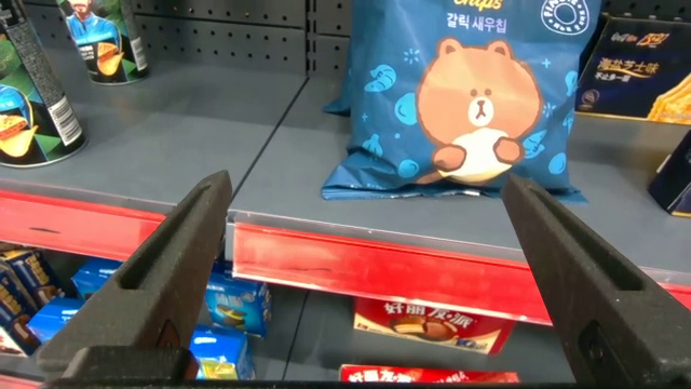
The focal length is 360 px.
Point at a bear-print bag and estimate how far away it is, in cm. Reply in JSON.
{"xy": [457, 97], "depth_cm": 21.4}
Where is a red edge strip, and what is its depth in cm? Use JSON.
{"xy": [473, 284], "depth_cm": 22.9}
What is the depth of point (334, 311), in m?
0.591
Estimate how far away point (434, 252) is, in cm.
22.7
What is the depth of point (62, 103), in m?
0.279
